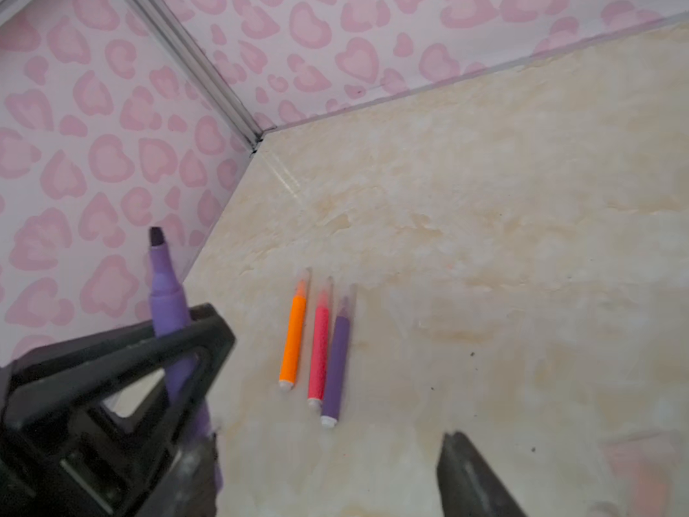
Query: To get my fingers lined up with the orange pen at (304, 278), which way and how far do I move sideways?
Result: 1.9 cm left.
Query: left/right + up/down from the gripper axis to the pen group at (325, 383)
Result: 0.5 cm right and 22.8 cm down.
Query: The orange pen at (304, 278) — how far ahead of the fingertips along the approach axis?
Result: 37.1 cm.
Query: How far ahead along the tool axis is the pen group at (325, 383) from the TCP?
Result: 23.2 cm.
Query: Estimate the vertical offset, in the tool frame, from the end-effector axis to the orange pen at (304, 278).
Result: 21.4 cm down.
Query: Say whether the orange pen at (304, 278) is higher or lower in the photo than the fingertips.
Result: Higher.
